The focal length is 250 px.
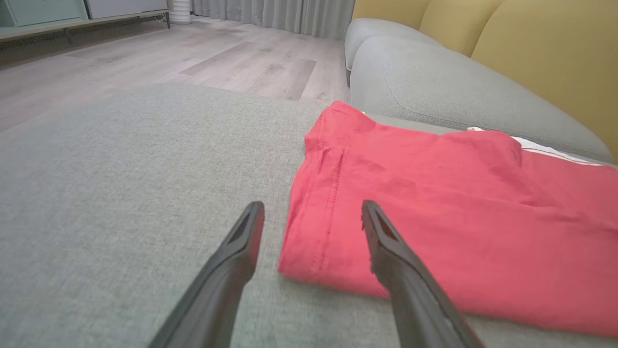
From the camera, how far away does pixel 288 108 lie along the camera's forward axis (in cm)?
33.0

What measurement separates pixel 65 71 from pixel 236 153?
166.8 cm

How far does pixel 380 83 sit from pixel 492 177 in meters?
0.56

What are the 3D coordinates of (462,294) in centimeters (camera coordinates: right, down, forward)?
(8.1, 6.3, 12.6)

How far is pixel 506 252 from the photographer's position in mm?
149

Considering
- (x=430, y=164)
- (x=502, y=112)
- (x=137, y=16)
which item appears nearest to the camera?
(x=430, y=164)

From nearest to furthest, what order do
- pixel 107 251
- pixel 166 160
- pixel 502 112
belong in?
1. pixel 107 251
2. pixel 166 160
3. pixel 502 112

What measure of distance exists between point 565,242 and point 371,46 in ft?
3.93

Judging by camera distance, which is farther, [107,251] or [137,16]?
[137,16]

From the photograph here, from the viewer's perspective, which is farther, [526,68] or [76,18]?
[76,18]

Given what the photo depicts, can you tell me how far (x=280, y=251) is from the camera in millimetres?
144

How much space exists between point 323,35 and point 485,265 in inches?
143.87

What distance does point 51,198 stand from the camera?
160 mm

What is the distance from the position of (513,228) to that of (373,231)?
0.14 meters

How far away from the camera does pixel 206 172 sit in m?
0.19

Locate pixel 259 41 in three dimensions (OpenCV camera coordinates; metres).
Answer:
(-0.481, -1.293, 2.510)

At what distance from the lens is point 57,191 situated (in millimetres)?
165

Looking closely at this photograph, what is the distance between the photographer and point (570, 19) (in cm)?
78.3

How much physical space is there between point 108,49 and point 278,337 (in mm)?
2230

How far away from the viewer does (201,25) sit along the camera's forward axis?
274.0 centimetres

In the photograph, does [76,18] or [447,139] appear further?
[76,18]

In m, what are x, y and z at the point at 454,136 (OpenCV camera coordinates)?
(0.167, -0.043, 0.286)

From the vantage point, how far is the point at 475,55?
1.33m
